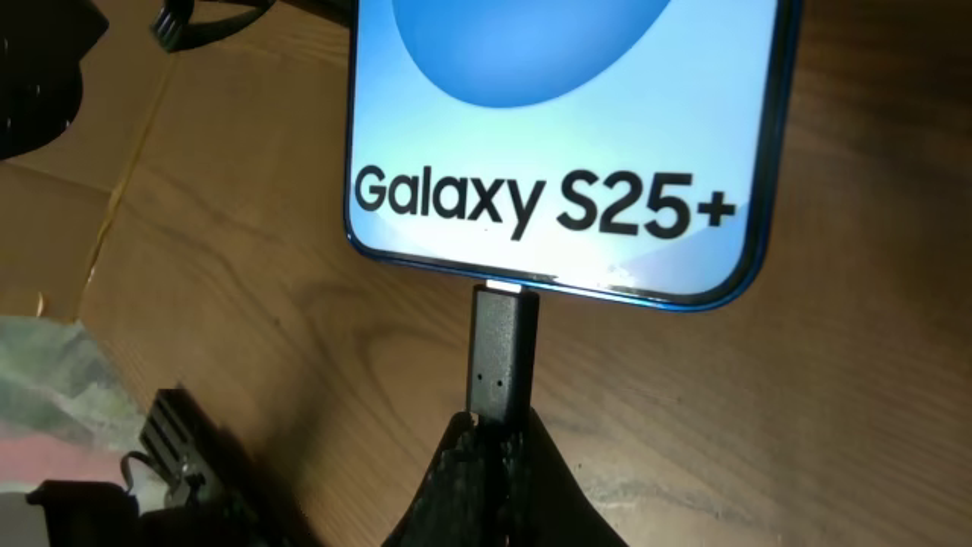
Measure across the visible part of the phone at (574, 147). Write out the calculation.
True span ≈ 7.2 cm
Endpoints: (349, 139), (778, 156)
Span in pixels = √((778 − 349)² + (156 − 139)²) = 429 px
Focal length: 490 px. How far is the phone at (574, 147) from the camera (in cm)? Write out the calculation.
Distance = focal length × true span / span in pixels = 490 × 7.2 / 429 = 8.2 cm
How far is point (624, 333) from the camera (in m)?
0.281
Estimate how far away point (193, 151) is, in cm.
63.2
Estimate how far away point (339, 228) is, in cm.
43.9
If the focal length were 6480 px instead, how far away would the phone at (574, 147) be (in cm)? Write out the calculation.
Distance = focal length × true span / span in pixels = 6480 × 7.2 / 429 = 108.8 cm
